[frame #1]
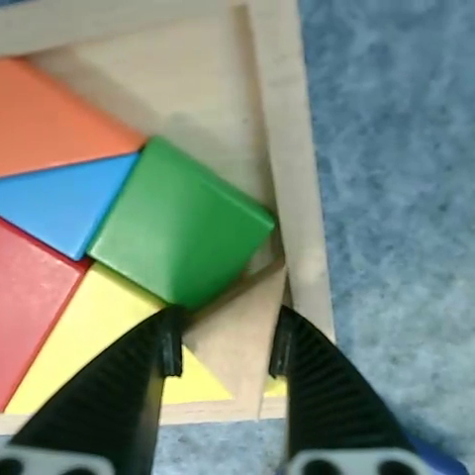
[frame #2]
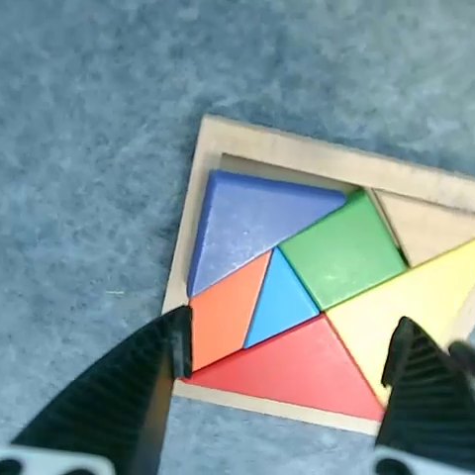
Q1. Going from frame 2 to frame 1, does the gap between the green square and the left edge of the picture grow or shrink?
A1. shrink

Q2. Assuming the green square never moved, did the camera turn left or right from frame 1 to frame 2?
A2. left

